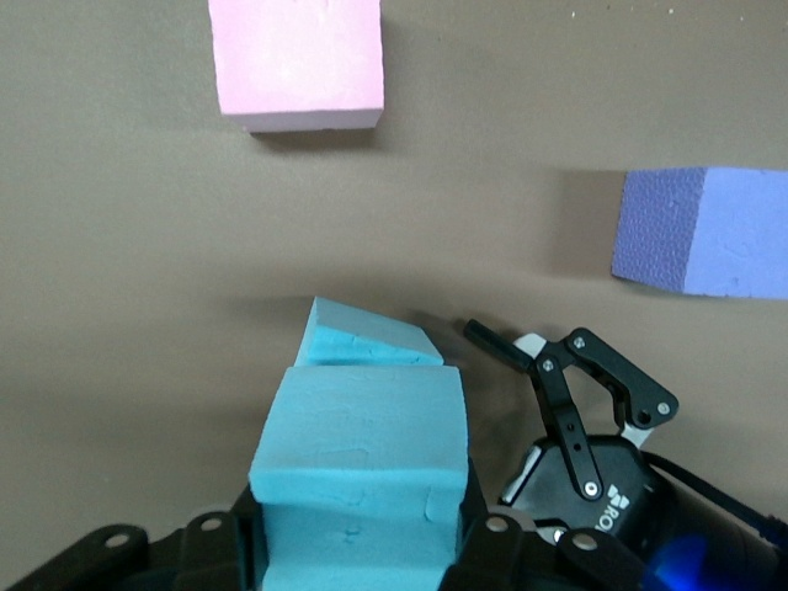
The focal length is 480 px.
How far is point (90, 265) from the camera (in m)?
0.24
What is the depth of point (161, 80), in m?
0.23
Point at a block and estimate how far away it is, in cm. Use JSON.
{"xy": [702, 230], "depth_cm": 21.6}
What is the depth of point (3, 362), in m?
0.25
